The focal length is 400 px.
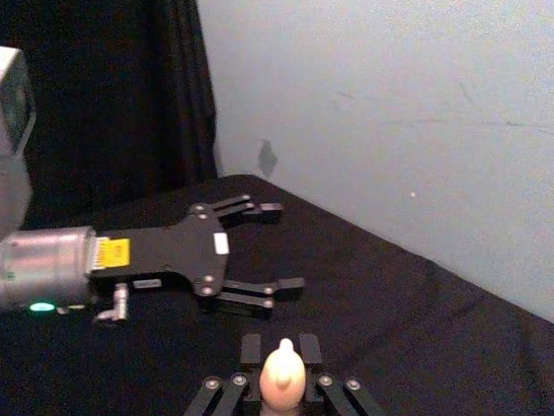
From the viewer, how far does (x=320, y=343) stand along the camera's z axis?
0.377 m

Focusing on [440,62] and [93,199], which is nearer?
[440,62]

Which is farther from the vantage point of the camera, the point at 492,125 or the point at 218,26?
the point at 218,26

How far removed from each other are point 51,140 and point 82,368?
569 mm

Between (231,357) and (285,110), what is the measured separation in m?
0.429

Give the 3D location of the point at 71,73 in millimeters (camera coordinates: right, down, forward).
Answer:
(-399, -260, 760)

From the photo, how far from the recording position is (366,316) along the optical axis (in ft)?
1.336

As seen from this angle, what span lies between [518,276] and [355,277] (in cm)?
16.4

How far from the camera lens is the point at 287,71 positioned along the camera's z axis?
63.3 cm

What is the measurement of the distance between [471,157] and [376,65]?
160 millimetres

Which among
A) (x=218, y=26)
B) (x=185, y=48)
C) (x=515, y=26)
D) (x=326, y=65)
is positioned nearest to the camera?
(x=515, y=26)

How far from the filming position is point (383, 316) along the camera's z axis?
0.406 m

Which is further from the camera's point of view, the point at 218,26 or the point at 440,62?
the point at 218,26

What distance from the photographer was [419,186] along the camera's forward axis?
482mm

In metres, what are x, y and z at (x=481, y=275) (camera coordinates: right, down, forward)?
(0.224, 0.074, 0.443)

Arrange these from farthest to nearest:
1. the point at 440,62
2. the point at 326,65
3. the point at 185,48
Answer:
the point at 185,48 > the point at 326,65 > the point at 440,62

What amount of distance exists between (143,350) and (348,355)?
197 mm

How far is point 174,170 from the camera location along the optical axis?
0.928 m

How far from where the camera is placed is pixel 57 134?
0.777 m

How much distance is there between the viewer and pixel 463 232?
44.9 centimetres

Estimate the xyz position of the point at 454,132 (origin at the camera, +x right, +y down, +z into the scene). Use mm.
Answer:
(185, -79, 425)

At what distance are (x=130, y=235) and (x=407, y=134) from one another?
33.8 cm

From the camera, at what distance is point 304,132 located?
64.3 centimetres
